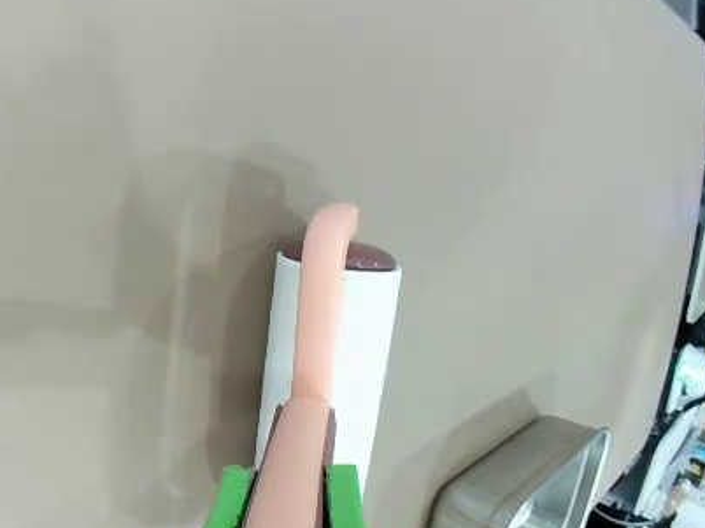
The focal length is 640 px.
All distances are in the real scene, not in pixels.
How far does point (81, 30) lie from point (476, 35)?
0.204 m

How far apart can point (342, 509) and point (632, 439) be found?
81.1cm

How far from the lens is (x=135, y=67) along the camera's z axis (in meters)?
0.174

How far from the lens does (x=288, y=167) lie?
228 millimetres

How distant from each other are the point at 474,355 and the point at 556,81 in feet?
0.590

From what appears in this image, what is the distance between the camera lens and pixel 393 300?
0.743ft

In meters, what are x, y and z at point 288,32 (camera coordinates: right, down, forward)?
(-0.021, -0.082, 0.214)

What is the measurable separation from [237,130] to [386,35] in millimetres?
87

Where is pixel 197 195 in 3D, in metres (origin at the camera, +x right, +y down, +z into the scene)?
(-0.049, -0.023, 0.200)

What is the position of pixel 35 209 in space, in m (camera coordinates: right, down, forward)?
(-0.086, -0.017, 0.159)

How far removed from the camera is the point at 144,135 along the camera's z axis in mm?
181

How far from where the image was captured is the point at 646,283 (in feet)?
2.154

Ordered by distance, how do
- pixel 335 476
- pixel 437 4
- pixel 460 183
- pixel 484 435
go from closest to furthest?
1. pixel 335 476
2. pixel 437 4
3. pixel 460 183
4. pixel 484 435

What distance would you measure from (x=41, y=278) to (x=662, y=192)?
0.636 m

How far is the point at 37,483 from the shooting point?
0.567ft

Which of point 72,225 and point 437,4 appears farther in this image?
point 437,4

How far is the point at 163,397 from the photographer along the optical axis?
8.09 inches

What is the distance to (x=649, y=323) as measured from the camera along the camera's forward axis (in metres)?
0.711

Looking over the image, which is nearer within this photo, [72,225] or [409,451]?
[72,225]

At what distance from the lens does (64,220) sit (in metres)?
0.166

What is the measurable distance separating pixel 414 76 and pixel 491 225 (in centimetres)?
11.1

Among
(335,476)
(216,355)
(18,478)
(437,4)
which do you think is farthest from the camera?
(437,4)

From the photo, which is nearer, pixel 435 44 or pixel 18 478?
pixel 18 478
